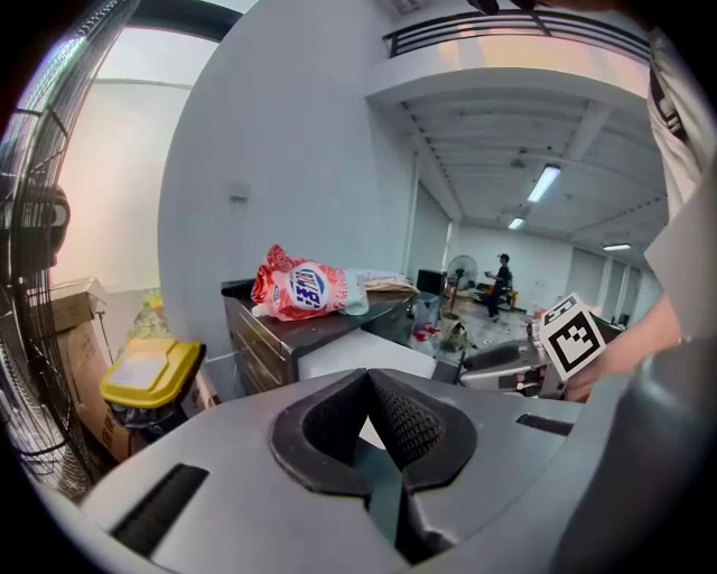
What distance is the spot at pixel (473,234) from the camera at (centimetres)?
about 436 centimeters
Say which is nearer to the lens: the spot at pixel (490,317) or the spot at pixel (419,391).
the spot at pixel (419,391)
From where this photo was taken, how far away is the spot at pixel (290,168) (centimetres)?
about 82 centimeters
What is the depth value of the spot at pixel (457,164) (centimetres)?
about 224 centimeters
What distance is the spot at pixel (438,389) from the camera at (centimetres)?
about 7 centimeters
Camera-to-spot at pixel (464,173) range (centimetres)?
about 244 centimeters
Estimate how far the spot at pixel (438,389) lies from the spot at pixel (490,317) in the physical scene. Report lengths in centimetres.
about 467 centimeters
